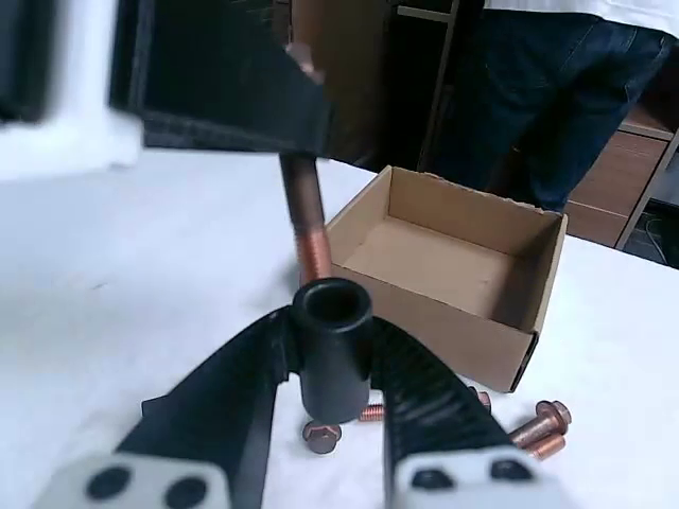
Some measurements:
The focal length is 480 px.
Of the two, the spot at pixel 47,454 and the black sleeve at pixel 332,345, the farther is the spot at pixel 47,454.
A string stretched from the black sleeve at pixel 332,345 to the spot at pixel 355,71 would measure 139 cm.
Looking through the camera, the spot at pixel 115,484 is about 7 cm away.
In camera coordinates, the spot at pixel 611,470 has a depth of 26 cm.
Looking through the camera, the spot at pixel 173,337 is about 31 cm away.
